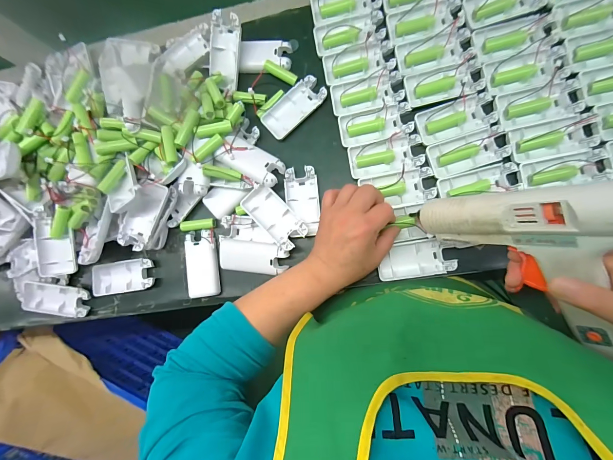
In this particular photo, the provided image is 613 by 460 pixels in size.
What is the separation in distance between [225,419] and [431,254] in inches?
11.63

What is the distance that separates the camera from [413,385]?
22.4 centimetres

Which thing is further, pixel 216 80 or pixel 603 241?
pixel 216 80

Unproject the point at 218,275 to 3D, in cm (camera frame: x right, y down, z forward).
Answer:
(-12.4, 6.4, 41.0)

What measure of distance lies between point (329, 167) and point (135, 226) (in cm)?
28.5

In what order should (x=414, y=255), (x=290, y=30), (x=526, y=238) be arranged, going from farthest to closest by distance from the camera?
(x=290, y=30)
(x=414, y=255)
(x=526, y=238)

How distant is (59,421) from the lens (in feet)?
3.16

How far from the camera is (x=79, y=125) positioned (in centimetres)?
36.8

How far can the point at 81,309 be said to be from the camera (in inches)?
17.03

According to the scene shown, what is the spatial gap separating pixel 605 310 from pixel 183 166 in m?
0.44

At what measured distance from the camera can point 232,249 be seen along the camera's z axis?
40.4 centimetres

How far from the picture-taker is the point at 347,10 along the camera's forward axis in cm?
40.6

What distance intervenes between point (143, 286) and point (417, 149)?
1.411ft

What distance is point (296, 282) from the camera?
336mm

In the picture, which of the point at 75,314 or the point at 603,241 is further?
the point at 75,314

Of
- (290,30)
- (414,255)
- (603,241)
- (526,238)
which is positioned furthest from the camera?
(290,30)

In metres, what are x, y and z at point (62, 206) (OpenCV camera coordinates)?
(-0.325, -0.031, 0.386)

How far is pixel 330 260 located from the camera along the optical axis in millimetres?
331

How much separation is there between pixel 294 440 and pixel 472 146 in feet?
1.22

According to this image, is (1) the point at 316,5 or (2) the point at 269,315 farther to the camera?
(1) the point at 316,5

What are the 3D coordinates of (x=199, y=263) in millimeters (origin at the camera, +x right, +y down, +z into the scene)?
(-151, 48, 408)

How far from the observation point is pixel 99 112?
0.40 m

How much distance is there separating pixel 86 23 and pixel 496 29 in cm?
79.1
